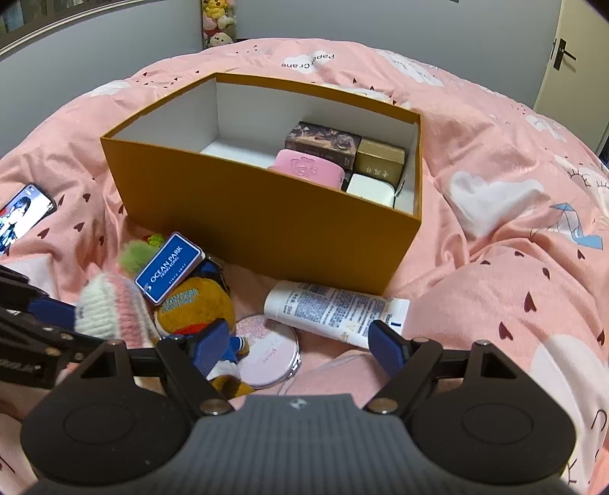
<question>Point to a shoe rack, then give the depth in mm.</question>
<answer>not in frame</answer>
<question>depth of the white tube at (335, 310)
(in mm) Just the number.</question>
<answer>223</answer>
<question>Find the soft pink bedspread. Give the pixel, then the depth in mm.</question>
<answer>(495, 235), 275 millimetres</answer>
<question>Point to the orange box, then give the depth in mm.</question>
<answer>(267, 213), 212 millimetres</answer>
